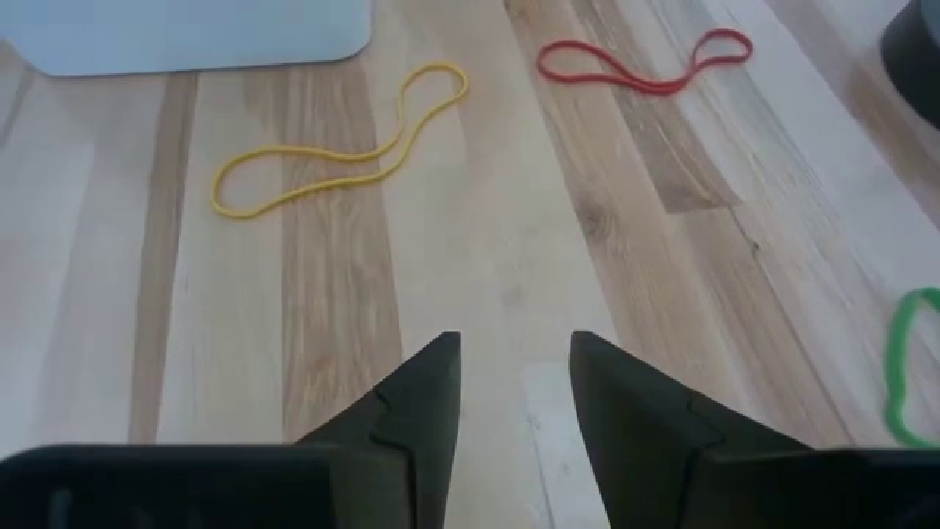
In the wrist camera view, aligning the jaws with the white plant pot located at column 80, row 37 takes a move of 0.204 meters to the left and 0.080 meters up.
The white plant pot located at column 80, row 37 appears at a camera distance of 0.231 meters.
